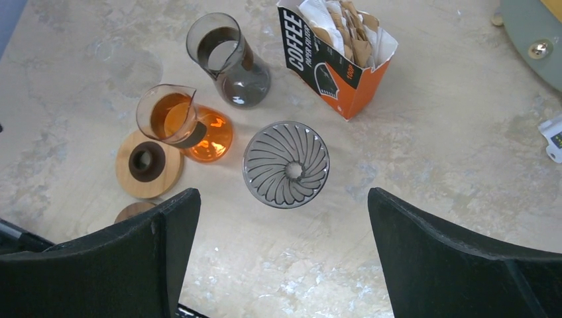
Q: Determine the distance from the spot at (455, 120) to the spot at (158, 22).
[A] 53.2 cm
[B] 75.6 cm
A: [A] 53.2 cm
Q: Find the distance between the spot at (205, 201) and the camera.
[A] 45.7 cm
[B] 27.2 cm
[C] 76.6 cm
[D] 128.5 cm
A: [A] 45.7 cm
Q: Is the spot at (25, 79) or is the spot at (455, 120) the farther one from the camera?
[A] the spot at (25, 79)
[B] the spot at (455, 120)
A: [A] the spot at (25, 79)
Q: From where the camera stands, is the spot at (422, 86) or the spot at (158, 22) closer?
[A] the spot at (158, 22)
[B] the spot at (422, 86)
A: [B] the spot at (422, 86)
